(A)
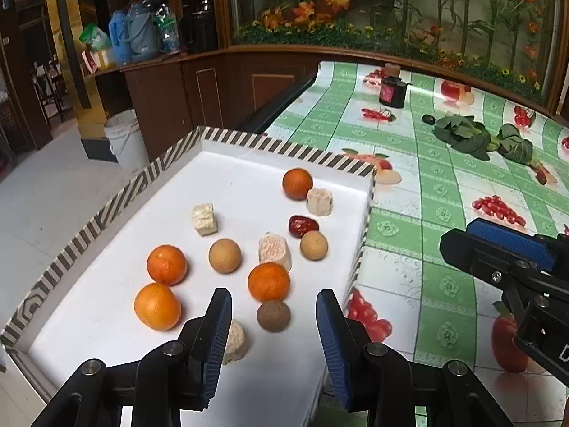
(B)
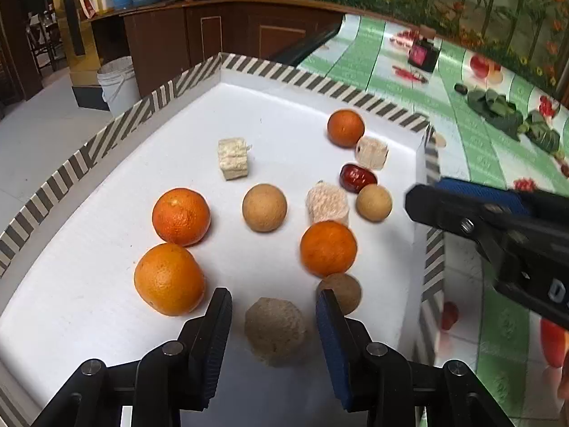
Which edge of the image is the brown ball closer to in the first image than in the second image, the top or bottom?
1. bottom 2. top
1.
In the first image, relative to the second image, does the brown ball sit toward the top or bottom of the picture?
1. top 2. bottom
2.
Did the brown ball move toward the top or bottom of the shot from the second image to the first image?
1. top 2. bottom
2.
